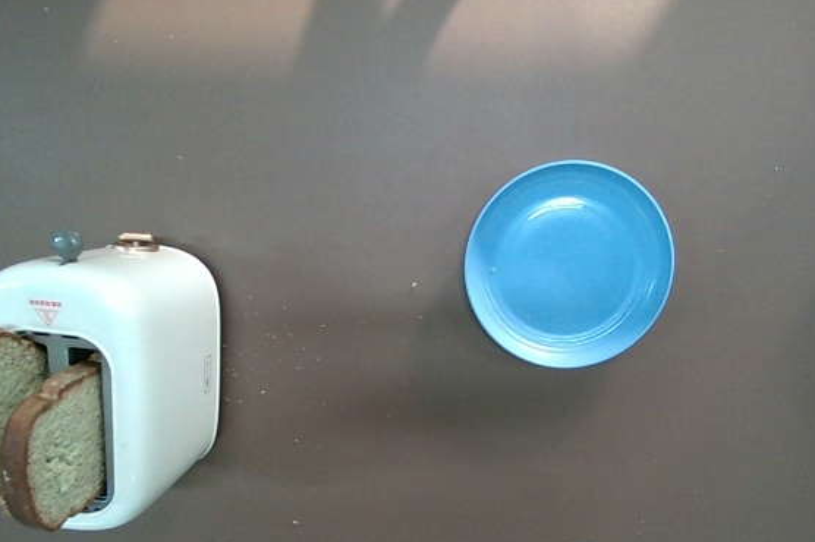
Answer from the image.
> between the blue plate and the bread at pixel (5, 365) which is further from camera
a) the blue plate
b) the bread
a
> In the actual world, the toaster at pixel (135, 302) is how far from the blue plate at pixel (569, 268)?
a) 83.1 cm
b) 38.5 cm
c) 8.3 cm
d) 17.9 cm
b
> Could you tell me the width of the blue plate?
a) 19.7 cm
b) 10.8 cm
a
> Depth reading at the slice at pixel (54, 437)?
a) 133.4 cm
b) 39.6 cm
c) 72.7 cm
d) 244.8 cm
b
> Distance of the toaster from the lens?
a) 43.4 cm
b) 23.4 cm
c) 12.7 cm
a
